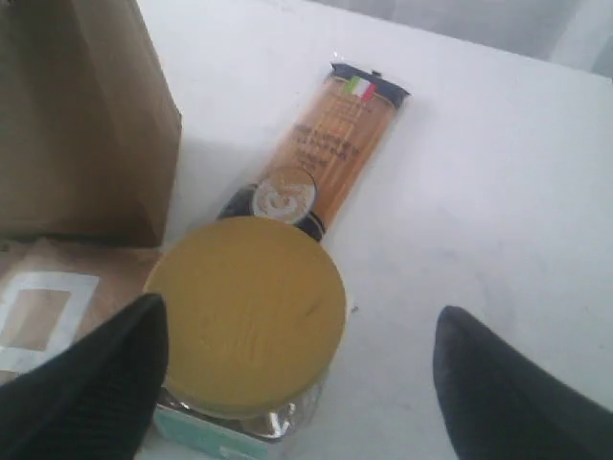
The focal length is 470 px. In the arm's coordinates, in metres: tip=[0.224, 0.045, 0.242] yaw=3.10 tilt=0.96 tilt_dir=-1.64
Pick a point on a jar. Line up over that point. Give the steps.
Jar: at (250, 307)
Going straight down, the gripper lands at: (291, 409)
Gap right in the picture ≈ -0.020 m
Gap up in the picture ≈ 0.040 m
Picture right, in the arm's axes = (cos(yaw), sin(yaw)) = (cos(3.10), sin(3.10)) = (-0.999, 0.042)
Picture up, in the arm's axes = (-sin(yaw), cos(yaw)) = (-0.042, -0.999)
Move = gap right × picture right + gap up × picture up = -0.020 × (-0.999, 0.042) + 0.040 × (-0.042, -0.999) = (0.018, -0.041) m
Goal = tip + move = (0.224, 0.045) + (0.018, -0.041) = (0.242, 0.004) m
Distance to move = √(0.018² + (-0.041)²) = 0.045 m
Already lined up (within 0.02 m)? 0.045 ≥ 0.02, so no
